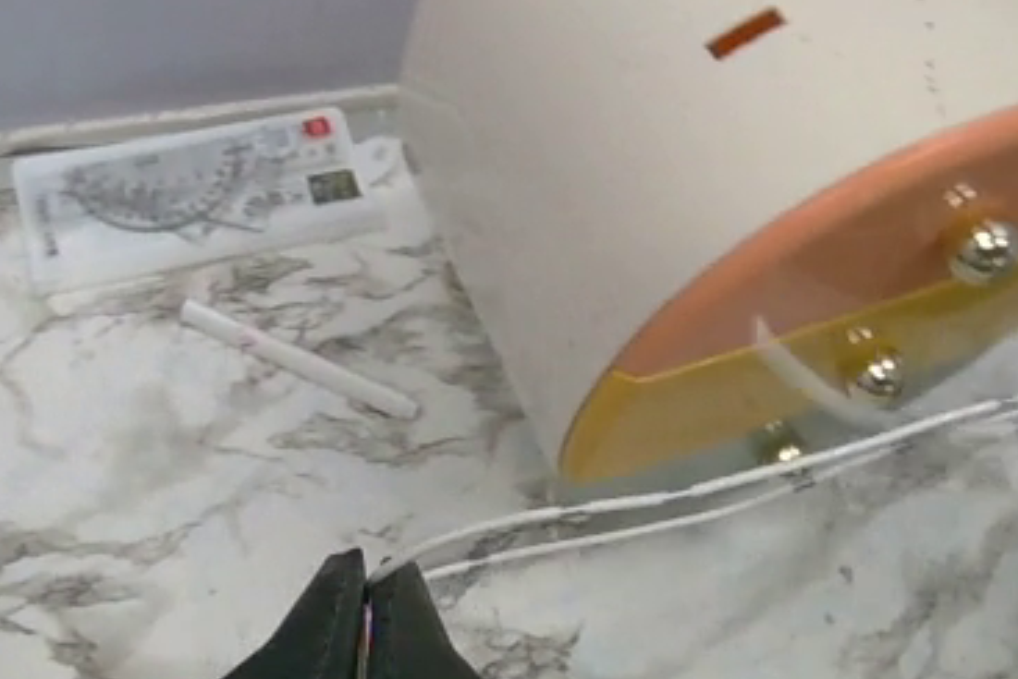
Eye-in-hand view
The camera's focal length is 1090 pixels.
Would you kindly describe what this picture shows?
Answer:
A dark gripper is near a thin white cord on a marble-patterned surface, with a large cream rounded object with an orange and yellow end, a short white stick and a flat white item with printed markings nearby.
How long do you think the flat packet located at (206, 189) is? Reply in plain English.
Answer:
It's 173 mm long.
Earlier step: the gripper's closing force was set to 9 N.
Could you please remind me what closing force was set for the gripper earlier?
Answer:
9 N
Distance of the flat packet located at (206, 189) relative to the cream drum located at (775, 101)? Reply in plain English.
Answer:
Approximately 335 mm.
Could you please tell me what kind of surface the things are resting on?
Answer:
A white, grey-veined marble-look surface
